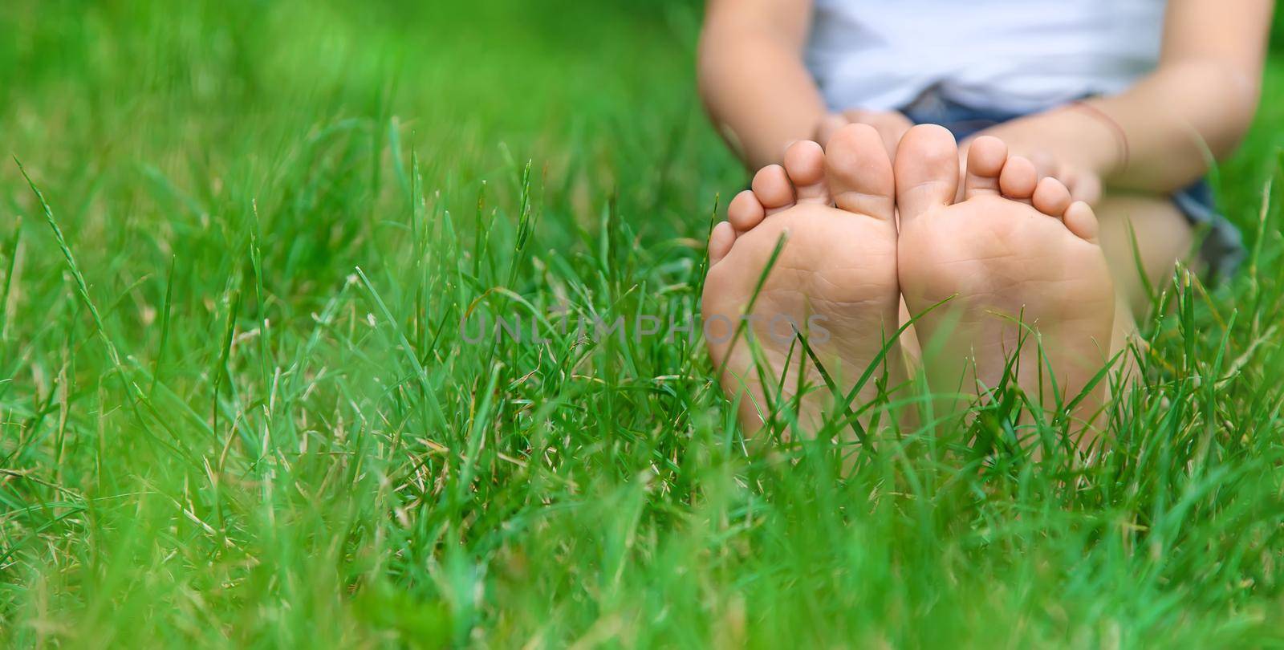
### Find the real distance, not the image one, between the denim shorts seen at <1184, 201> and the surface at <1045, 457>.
212 millimeters

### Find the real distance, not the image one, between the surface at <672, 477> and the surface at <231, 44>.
502 millimeters

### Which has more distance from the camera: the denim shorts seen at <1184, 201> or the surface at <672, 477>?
the denim shorts seen at <1184, 201>

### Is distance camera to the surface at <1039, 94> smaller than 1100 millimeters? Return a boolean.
true

